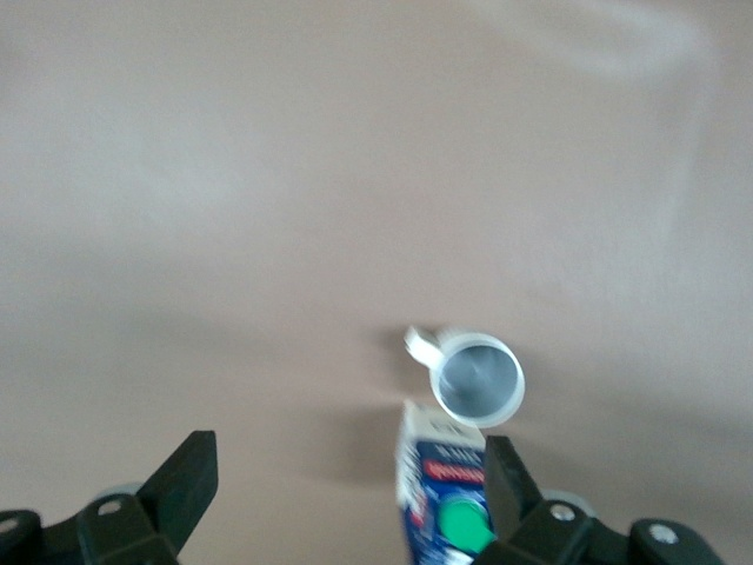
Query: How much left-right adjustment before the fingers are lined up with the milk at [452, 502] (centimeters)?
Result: 6.7 cm to the right, roughly.
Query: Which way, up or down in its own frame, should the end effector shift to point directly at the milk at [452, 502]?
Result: Move the gripper down.
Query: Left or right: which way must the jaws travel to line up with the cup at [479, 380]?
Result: From what I can see, right.
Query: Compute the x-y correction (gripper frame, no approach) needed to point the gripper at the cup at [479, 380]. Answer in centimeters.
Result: Move 12.1 cm to the right and 7.3 cm down.
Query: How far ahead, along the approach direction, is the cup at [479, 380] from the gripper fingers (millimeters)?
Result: I'd say 343 mm.
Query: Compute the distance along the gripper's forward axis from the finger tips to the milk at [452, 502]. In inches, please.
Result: 7.3 in or so.
